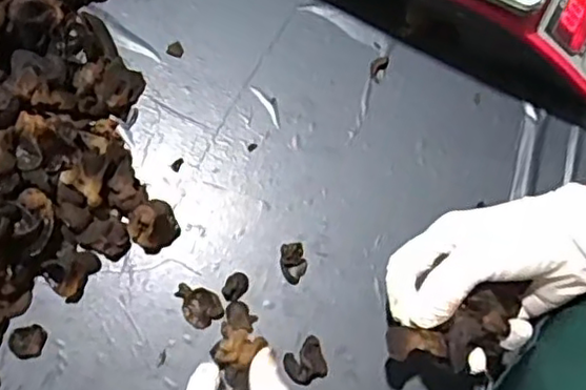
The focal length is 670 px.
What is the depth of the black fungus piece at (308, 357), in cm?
48.1
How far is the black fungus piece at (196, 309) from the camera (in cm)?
49.5
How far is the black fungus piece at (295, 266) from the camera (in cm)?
50.5
